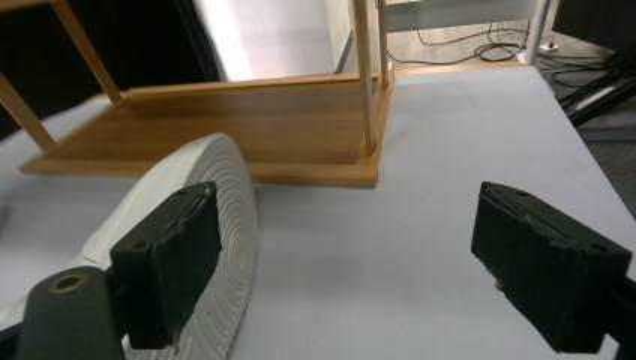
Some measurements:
[request] what depth is point <347, 332> at
[reply] 19.9 cm
[request] what depth is point <269, 249> at
[reply] 25.8 cm
[request] what depth is point <489, 174> at
[reply] 27.8 cm
[request] what depth is point <341, 143> at
[reply] 34.2 cm
